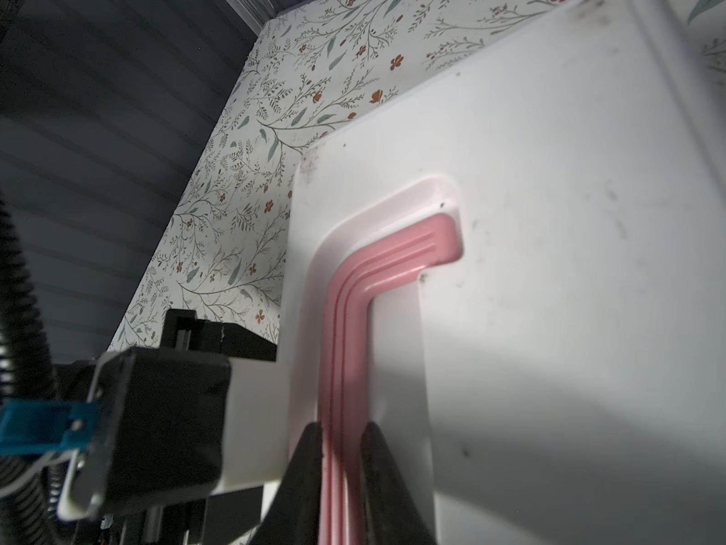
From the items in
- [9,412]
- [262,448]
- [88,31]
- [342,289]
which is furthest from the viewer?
[88,31]

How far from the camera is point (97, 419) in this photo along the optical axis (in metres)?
0.065

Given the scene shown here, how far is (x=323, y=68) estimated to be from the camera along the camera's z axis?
40.6cm

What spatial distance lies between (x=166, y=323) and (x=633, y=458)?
0.167 metres

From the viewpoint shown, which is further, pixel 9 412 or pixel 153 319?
pixel 153 319

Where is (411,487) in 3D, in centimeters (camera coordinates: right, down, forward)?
(1.3, 5.5, 8.7)

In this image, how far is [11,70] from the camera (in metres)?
0.391

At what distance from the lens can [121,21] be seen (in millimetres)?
464

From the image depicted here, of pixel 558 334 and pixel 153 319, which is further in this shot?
pixel 153 319

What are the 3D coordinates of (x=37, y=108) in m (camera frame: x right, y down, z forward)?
(-0.492, -0.232, 0.420)

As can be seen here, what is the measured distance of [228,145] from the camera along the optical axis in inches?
19.85

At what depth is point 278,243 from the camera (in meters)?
0.349

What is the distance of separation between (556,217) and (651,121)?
0.087 ft

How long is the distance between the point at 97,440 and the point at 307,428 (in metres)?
0.049

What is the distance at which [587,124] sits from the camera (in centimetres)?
8.0

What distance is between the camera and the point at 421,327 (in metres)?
0.096

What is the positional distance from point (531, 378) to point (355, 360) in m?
0.051

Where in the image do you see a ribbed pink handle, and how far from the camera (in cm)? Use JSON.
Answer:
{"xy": [347, 330], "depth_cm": 10.7}
